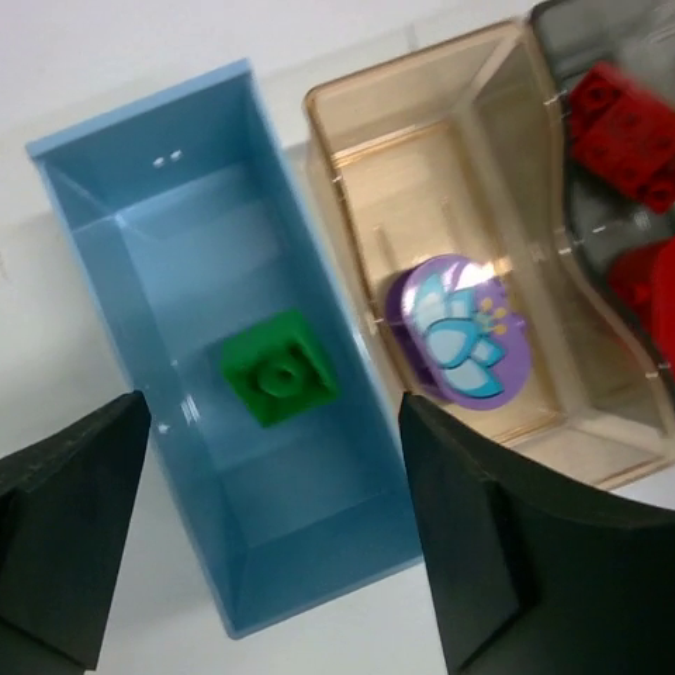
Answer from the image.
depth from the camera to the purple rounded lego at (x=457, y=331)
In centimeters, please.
21.0 centimetres
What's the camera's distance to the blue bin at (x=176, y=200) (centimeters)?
23.9 centimetres
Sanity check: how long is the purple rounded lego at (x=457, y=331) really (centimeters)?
6.2 centimetres
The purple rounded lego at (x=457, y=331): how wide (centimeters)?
4.3 centimetres
